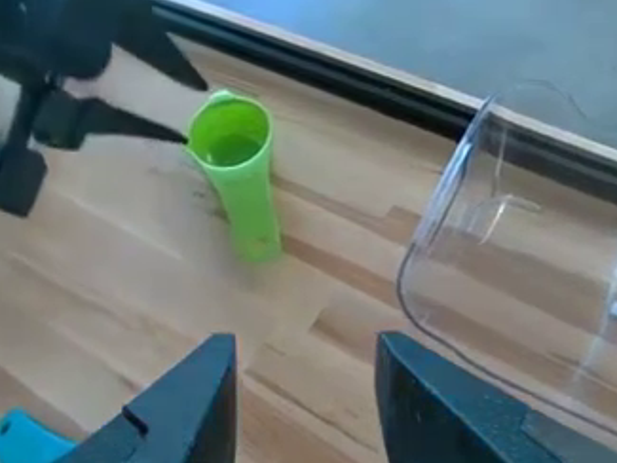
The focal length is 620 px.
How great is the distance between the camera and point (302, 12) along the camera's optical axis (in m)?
1.79

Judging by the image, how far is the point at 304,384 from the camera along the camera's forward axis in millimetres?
403

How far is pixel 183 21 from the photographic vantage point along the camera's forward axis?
0.55 metres

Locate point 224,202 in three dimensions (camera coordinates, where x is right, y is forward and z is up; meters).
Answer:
(-0.061, 0.440, 0.021)

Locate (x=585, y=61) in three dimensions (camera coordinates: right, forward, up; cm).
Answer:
(67.4, 157.9, 41.5)

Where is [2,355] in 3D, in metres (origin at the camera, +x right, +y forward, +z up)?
(-0.225, 0.430, -0.091)

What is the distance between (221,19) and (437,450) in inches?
20.62

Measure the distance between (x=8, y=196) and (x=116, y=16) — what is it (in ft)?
0.33

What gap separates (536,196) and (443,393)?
1.313 ft

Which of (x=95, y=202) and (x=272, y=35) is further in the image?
(x=272, y=35)

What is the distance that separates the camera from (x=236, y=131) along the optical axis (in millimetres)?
484

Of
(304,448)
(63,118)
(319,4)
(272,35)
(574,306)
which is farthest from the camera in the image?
(319,4)

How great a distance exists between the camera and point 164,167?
0.50 meters

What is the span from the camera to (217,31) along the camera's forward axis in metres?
0.55

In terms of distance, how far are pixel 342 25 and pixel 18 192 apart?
1578 mm

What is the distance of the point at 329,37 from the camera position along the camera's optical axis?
1.73 m

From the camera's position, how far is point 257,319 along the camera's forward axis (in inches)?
16.81

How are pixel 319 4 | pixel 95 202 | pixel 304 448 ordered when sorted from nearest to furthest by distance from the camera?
pixel 304 448 → pixel 95 202 → pixel 319 4

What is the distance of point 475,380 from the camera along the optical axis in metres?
0.09

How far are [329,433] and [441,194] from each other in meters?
0.16

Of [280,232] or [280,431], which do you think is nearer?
[280,431]

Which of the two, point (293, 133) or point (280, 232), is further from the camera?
point (293, 133)

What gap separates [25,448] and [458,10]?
1.64m
